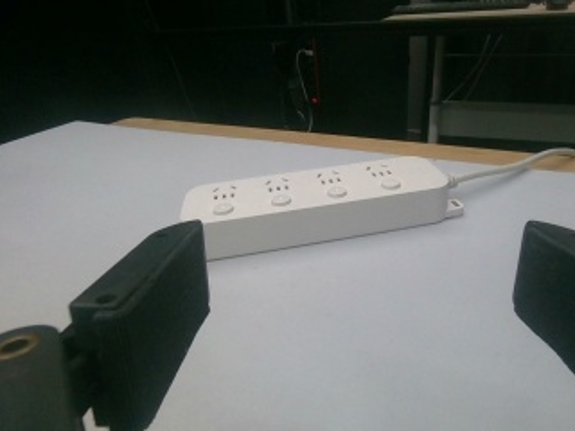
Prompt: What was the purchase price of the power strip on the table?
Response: The photo does not show what the power strip cost, so its price cannot be determined.

Prompt: How far is the point at (462, 78) to the power strip at (318, 205)? Roughly is fine. Tell me briefly.
Response: My estimate is 75 inches.

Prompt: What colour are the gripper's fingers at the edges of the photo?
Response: Dark grey or black

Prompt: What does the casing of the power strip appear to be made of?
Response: The casing appears to be made of plastic.

